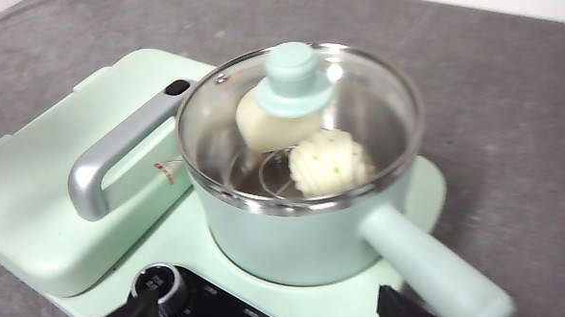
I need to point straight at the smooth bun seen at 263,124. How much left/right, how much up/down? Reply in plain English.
The offset is 2 mm left and 7 mm up.

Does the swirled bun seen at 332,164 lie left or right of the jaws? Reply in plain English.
Right!

